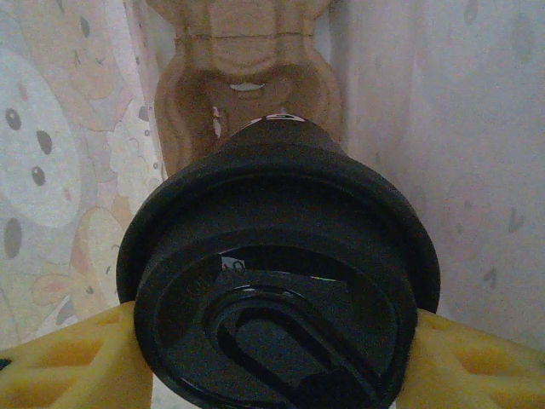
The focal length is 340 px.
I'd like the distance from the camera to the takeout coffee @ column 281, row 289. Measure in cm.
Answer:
The range from the camera to the takeout coffee @ column 281, row 289 is 7.5 cm.
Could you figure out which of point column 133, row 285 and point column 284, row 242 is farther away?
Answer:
Of point column 133, row 285 and point column 284, row 242, the more distant from the viewpoint is point column 133, row 285.
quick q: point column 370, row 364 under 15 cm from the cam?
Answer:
yep
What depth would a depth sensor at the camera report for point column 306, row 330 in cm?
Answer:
Relative to the camera, point column 306, row 330 sits at a depth of 7.8 cm.
